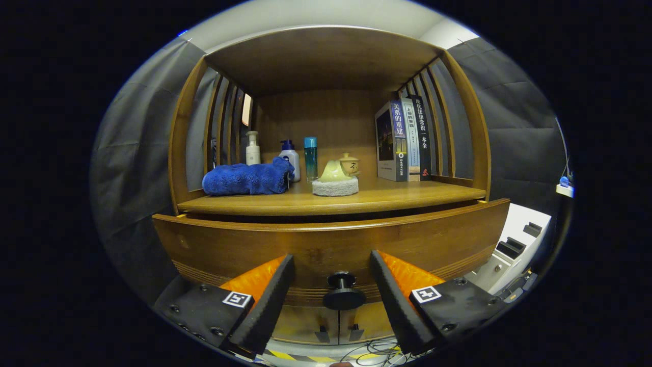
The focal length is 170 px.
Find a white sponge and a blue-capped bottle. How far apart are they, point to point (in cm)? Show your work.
White sponge: at (338, 187), depth ≈ 26.0 cm
Blue-capped bottle: at (308, 140), depth ≈ 47.3 cm
Offset in the image plane ≈ 18.0 cm
Depth offset = 47.3 − 26.0 = 21.3 cm
Distance = √(offset in the image plane² + depth offset²) = √(18.0² + 21.3²) = 27.9 cm
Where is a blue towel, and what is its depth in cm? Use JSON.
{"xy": [241, 179], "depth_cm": 27.1}
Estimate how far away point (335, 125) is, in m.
0.54
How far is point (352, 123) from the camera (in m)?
0.54
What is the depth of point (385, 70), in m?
0.35
